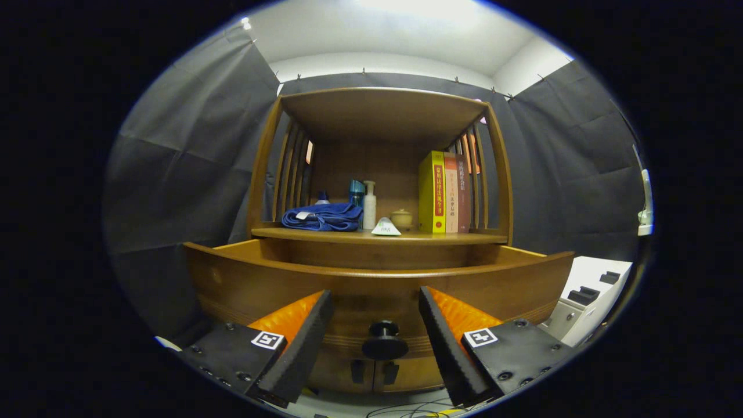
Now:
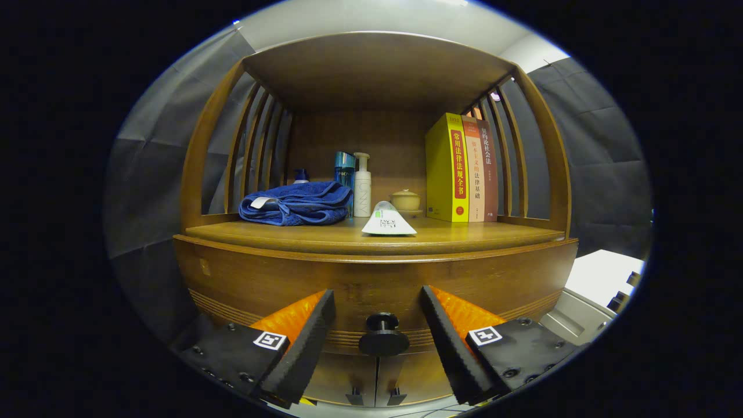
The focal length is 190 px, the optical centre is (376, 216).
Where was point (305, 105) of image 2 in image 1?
[325, 140]
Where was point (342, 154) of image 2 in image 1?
[355, 182]
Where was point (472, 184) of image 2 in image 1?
[449, 205]
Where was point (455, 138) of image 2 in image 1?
[437, 171]
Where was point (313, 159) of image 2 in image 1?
[330, 183]
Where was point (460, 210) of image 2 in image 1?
[438, 224]
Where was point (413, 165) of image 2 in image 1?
[408, 190]
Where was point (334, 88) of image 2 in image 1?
[350, 129]
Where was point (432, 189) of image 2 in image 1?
[422, 209]
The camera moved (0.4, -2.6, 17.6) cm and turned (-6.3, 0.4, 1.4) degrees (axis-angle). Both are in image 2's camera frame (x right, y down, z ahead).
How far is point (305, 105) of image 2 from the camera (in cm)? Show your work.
In image 1: (325, 140)
Lens distortion: too large to triangulate
Depth ≈ 45.6 cm
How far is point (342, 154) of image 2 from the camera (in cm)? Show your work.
In image 1: (355, 182)
Lens distortion: too large to triangulate
Depth ≈ 48.6 cm
